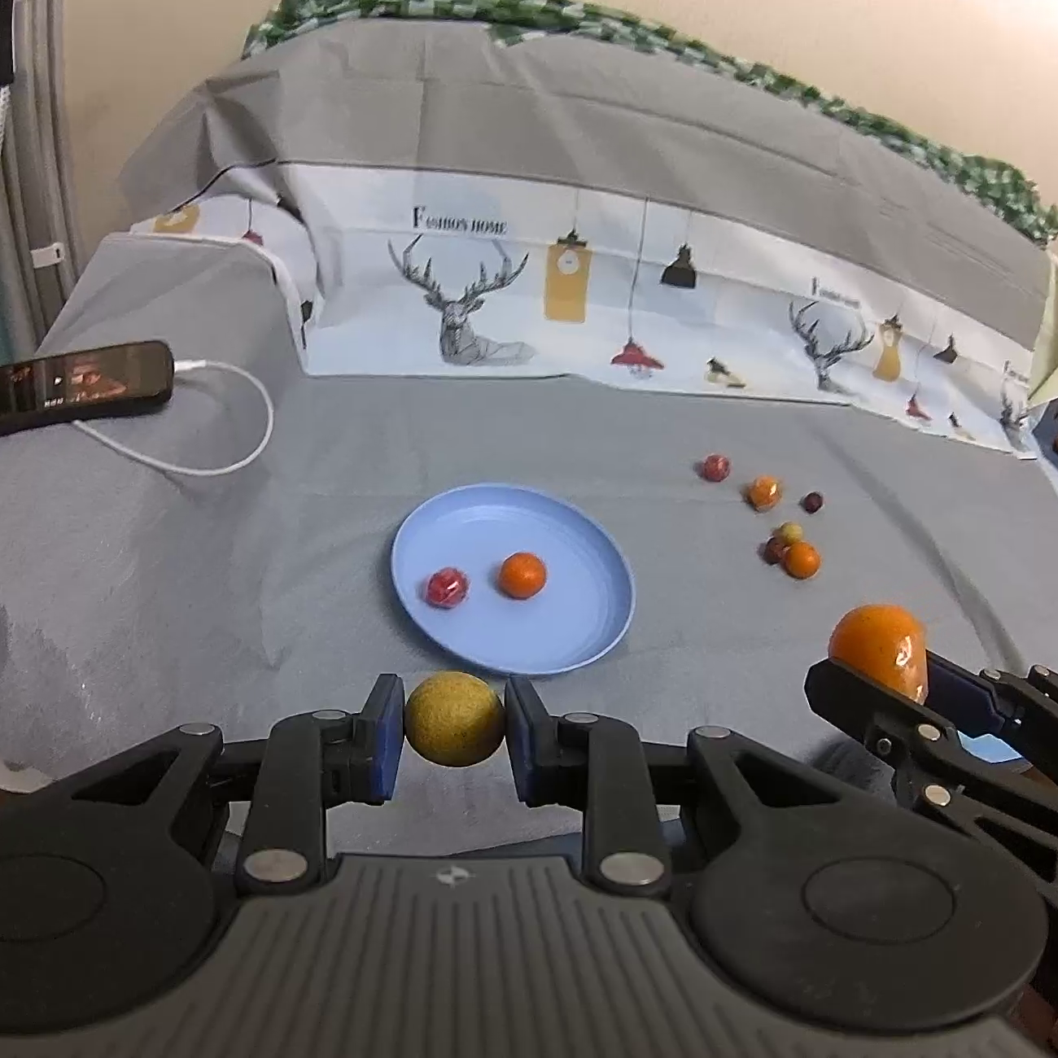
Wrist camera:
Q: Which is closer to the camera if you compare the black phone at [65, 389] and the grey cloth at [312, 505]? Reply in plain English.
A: The black phone is nearer the lens.
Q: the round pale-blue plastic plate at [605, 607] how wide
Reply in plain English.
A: Approximately 19.9 cm.
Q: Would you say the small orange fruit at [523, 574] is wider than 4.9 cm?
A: no
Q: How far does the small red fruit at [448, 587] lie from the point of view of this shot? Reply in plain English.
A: The camera is 45.7 cm from the small red fruit at [448, 587].
